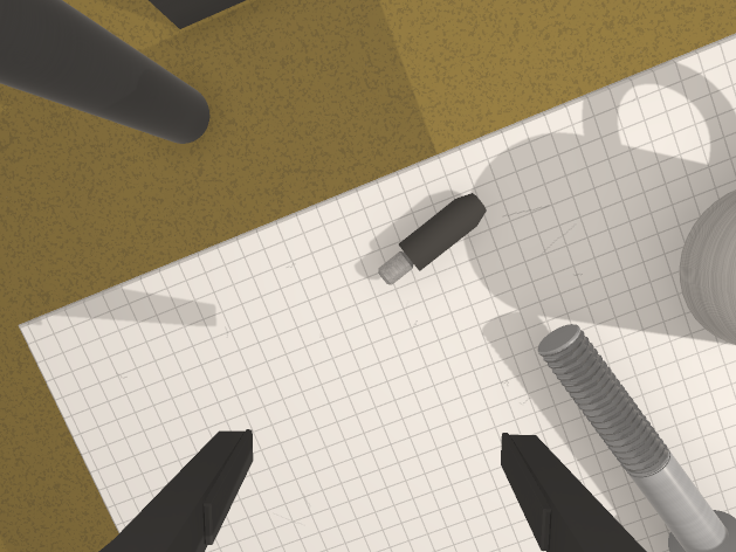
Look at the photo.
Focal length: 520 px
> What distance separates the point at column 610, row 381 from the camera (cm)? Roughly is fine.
It's 21 centimeters away.
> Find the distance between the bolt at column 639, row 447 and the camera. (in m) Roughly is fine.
Estimated at 0.21 meters.
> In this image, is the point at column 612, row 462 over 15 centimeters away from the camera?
Yes.
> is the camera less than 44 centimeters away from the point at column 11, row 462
No.
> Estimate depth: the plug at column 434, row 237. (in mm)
210 millimeters or so.
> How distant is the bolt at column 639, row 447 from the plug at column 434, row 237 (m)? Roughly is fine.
My estimate is 0.12 meters.
